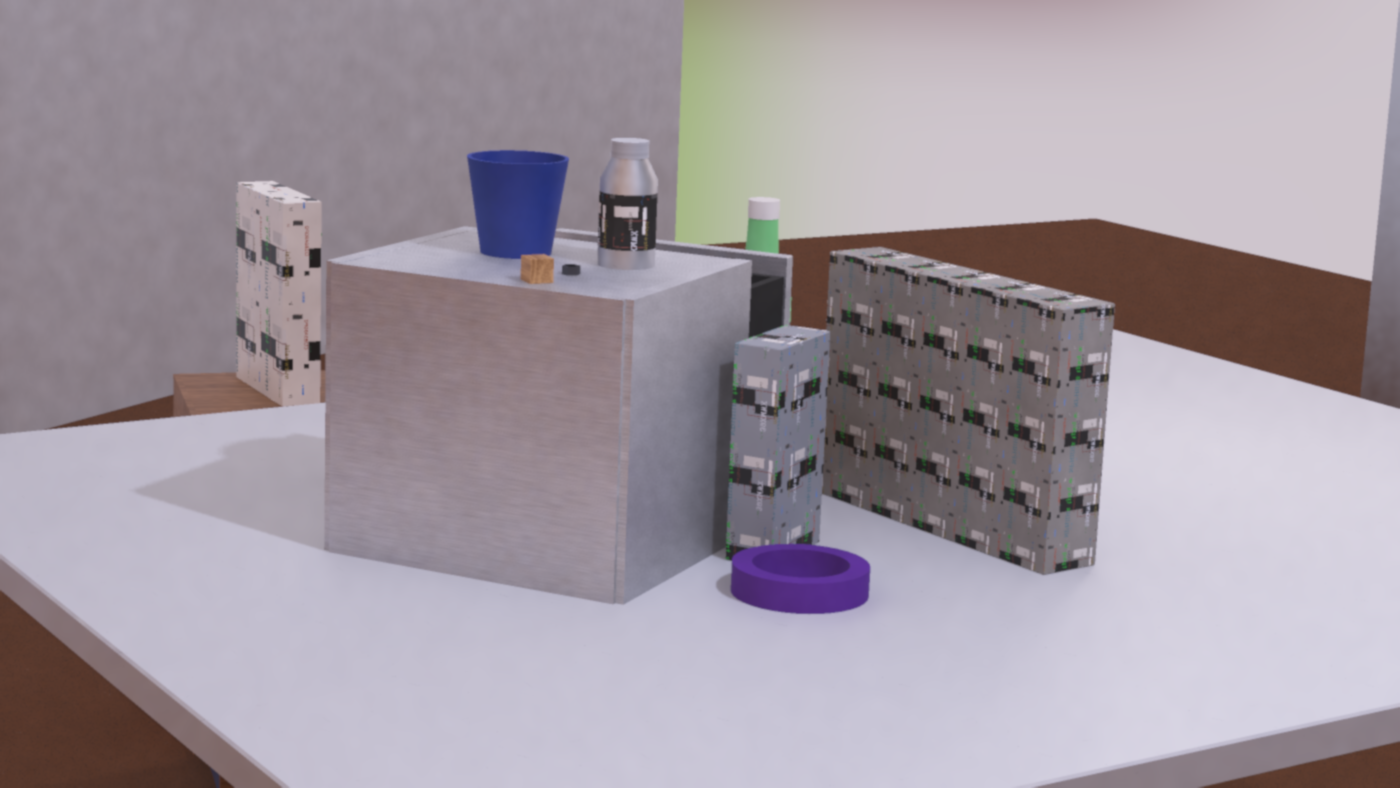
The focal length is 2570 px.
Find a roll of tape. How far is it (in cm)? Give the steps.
Pixel: (800, 578)
Edges: (731, 579), (869, 579)
Size in pixels = 869 - 731 = 138 px
Actual size ≈ 10.5 cm
Distance from the camera = focal length × actual size / size in pixels = 2570 × 10.5 / 138 = 195.5 cm
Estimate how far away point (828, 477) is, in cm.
227.3
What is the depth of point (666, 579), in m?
2.009
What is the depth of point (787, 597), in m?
1.938
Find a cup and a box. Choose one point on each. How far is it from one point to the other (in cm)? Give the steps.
Cup: pixel (516, 200), depth ≈ 202.8 cm
Box: pixel (968, 405), depth ≈ 211.5 cm
Gap across the image ≈ 40.0 cm
Depth gap = 211.5 - 202.8 = 8.7 cm
Distance = √(gap across the image² + depth gap²) = √(40.0² + 8.7²) = 40.9 cm
